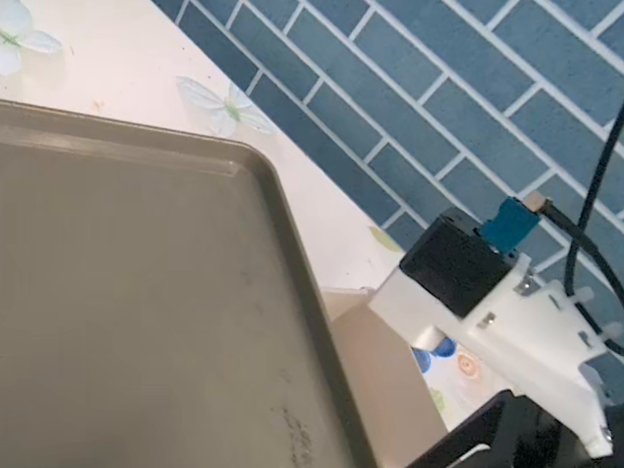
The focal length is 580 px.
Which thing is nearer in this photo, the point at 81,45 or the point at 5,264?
the point at 5,264

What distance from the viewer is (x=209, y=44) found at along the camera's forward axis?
2.331 ft

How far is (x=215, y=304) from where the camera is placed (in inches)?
7.04

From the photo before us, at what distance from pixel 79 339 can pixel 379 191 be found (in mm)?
571

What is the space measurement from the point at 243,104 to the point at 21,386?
53.4cm

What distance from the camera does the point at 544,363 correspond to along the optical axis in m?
0.25

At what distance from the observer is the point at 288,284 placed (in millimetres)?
202

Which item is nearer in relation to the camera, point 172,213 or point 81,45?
point 172,213

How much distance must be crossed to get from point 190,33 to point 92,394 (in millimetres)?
643

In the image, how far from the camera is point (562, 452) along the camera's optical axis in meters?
0.24

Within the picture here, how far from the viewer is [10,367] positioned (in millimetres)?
128

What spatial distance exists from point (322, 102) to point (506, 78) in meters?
0.17

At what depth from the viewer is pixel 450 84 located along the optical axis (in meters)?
0.63

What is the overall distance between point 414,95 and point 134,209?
0.50m

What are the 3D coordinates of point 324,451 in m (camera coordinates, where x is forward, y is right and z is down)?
(0.173, 0.002, 0.059)

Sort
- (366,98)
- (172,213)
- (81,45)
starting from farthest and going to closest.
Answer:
(366,98) > (81,45) > (172,213)

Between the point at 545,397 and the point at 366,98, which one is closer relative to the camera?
the point at 545,397

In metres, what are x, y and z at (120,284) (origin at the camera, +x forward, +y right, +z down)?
(0.162, -0.056, 0.014)

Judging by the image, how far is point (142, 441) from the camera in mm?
140

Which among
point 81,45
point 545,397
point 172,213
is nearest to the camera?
point 172,213

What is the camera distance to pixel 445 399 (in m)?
0.55

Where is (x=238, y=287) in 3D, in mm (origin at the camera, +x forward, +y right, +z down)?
(189, -25, 17)

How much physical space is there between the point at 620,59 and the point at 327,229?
25.3cm
